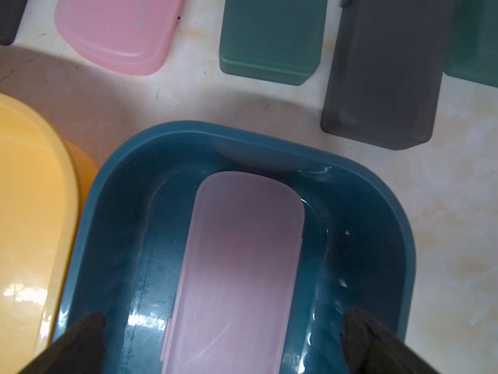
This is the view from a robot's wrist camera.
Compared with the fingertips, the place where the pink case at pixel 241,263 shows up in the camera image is higher.
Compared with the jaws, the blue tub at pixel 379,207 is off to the right.
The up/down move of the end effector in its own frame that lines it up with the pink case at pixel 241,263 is 31 mm down.
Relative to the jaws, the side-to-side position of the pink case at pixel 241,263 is 9 mm to the right.
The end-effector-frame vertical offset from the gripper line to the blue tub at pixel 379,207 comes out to 17 mm up.
